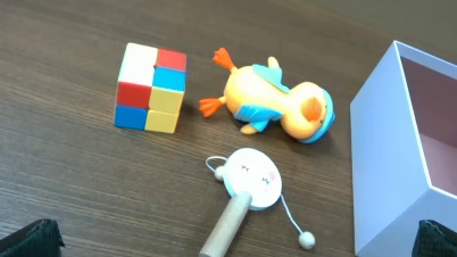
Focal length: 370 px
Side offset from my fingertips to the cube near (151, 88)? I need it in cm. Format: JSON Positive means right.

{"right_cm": -6.4}

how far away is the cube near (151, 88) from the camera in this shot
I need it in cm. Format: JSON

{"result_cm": 27.4}

